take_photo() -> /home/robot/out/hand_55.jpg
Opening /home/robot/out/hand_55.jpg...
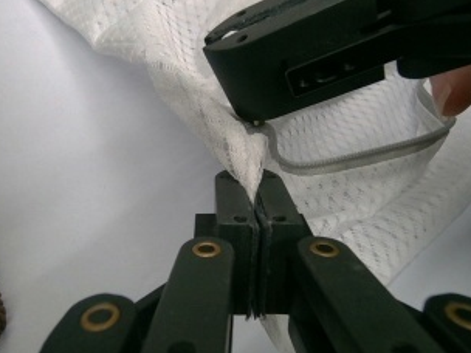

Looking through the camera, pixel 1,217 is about 13.3 centimeters away.
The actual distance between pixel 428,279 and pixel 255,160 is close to 10.0 centimeters.
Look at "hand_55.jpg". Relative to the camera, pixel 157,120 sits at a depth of 17.2 centimeters.
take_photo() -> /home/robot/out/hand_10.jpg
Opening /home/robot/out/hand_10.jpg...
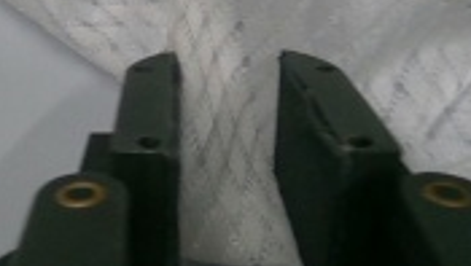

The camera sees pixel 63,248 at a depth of 5.7 centimeters.
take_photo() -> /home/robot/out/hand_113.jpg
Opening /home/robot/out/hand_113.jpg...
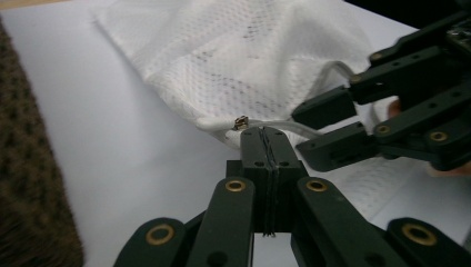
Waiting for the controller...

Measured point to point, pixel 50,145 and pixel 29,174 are 5.9 centimeters apart.
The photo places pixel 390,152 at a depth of 12.6 centimeters.
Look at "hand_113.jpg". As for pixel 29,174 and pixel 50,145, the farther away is pixel 50,145.
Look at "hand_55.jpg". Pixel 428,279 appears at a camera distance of 14.6 centimeters.
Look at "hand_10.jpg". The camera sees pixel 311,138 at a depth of 7.9 centimeters.
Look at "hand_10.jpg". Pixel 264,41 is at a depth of 9.8 centimeters.
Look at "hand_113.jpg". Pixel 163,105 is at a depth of 21.2 centimeters.
